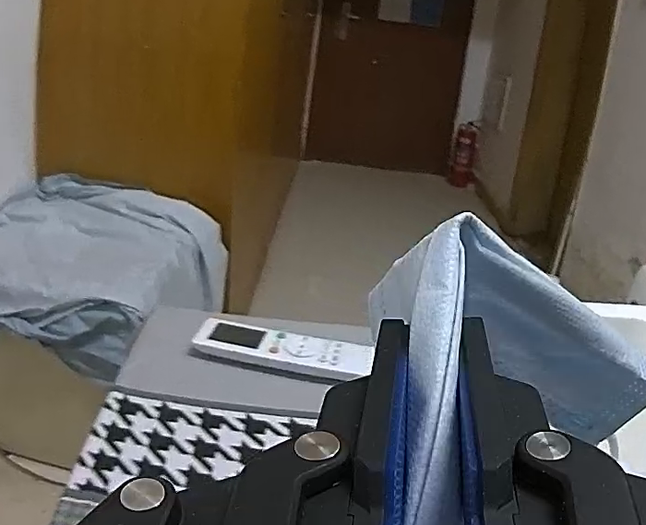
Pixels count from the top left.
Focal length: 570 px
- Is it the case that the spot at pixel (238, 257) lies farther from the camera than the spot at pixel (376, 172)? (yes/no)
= No.
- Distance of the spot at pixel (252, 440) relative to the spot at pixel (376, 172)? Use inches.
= 141.6
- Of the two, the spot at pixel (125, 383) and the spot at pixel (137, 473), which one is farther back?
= spot at pixel (125, 383)
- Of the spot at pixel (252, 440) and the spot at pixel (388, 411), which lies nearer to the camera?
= spot at pixel (388, 411)
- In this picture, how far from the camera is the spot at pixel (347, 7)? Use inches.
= 140.7
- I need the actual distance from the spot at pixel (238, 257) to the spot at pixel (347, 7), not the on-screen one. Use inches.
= 100.8
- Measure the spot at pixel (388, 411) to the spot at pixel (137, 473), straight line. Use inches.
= 13.9
